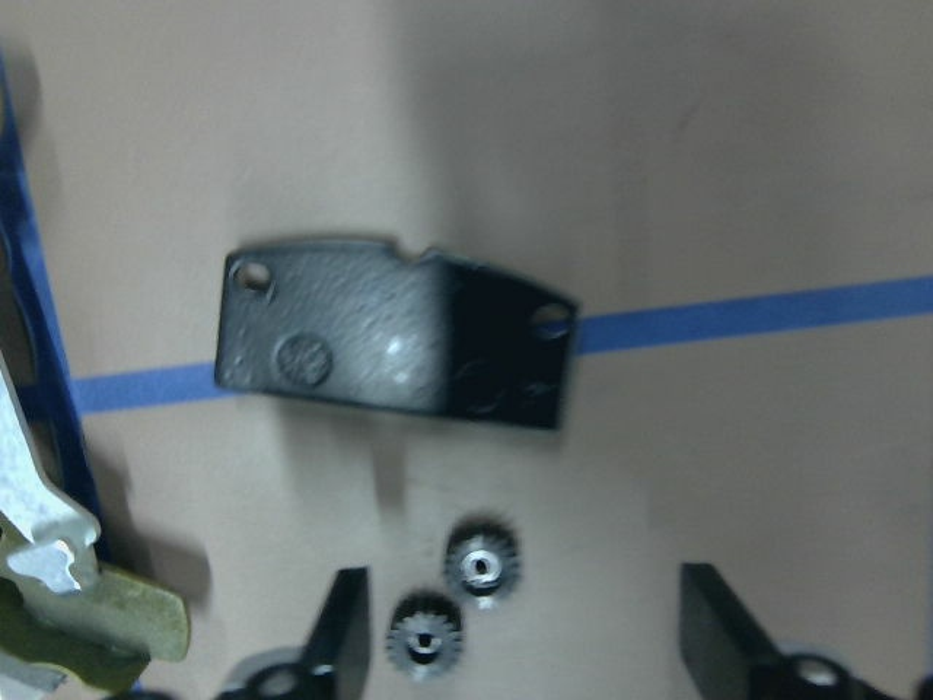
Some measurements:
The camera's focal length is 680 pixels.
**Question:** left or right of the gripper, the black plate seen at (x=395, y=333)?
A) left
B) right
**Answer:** A

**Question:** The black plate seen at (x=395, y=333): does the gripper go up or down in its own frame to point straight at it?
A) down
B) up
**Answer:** B

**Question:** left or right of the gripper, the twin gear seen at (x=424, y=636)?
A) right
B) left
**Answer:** B

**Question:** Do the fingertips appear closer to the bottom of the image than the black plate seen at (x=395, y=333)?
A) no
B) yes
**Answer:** B

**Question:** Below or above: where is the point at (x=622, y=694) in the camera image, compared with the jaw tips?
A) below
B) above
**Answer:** A

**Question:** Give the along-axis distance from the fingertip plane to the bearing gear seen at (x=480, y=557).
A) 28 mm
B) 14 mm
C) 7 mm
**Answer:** A

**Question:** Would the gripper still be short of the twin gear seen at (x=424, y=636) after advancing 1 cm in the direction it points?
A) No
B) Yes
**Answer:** B

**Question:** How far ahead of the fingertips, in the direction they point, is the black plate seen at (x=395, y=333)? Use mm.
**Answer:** 14 mm

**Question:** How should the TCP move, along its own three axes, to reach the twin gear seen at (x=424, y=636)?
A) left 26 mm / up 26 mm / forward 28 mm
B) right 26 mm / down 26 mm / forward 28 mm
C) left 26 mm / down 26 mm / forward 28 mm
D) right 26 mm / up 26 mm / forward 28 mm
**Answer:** C

